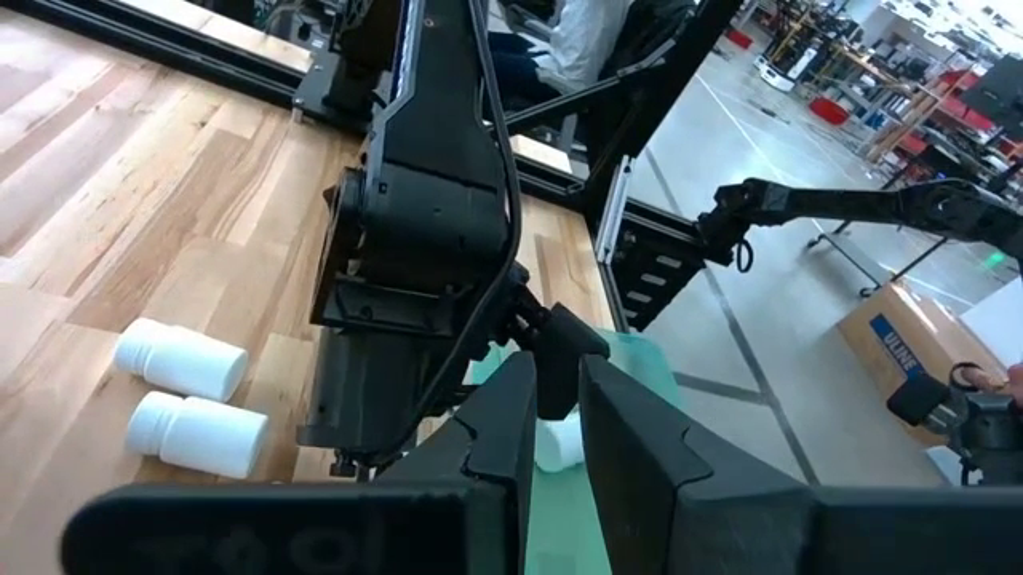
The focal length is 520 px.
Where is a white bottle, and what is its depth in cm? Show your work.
Pixel: (203, 436)
Endpoints: (188, 466), (204, 399)
Size in pixels = sqrt((204 - 188)^2 + (466 - 399)^2) = 69 px
Real size: about 4.0 cm
Depth = focal length * real size / size in pixels = 520 * 4.0 / 69 = 30.1 cm
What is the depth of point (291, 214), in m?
0.52
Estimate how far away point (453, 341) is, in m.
0.26
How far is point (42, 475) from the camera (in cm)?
28.9
